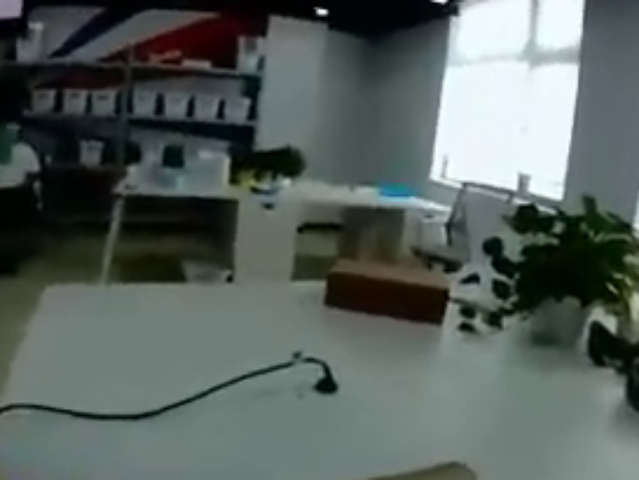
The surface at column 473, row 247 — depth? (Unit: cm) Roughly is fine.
363

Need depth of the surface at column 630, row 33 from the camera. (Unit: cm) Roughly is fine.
261

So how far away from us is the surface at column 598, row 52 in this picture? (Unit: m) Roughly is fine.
2.88

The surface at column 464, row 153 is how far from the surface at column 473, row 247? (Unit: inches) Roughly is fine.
46

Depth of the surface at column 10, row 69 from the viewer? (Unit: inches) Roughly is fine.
193

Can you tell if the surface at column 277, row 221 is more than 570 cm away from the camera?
no

